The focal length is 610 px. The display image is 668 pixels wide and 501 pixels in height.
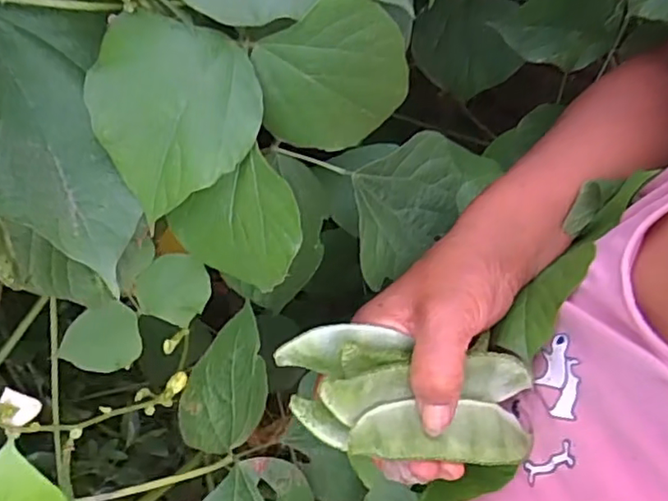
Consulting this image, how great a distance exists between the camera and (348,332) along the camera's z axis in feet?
0.983

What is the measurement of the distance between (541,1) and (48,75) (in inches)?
12.91

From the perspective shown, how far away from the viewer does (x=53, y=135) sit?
20.9cm

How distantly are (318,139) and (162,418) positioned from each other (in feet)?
1.239

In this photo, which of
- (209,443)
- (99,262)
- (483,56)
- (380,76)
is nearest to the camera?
(99,262)

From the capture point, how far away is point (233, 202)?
214 millimetres

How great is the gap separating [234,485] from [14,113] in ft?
0.743

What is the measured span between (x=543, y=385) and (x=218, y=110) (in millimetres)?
233

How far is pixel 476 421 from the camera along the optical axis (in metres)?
0.309

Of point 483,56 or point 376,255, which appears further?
point 483,56

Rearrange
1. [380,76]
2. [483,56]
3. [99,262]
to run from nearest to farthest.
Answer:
[99,262]
[380,76]
[483,56]

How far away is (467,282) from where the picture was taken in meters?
0.302

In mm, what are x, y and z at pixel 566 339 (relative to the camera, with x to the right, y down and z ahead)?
(123, 47, 324)

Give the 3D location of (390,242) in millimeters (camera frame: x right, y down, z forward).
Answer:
(33, -5, 352)

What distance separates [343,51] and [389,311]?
5.77 inches

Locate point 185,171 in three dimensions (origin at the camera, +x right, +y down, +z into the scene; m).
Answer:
(-0.049, -0.026, 0.199)

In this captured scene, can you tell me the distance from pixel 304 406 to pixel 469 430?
0.087m

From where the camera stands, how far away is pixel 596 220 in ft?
1.172

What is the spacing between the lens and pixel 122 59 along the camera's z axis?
19.6 centimetres

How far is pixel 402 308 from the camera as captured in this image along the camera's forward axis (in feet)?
1.009

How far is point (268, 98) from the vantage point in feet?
0.704

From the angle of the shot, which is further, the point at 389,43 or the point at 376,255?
the point at 376,255
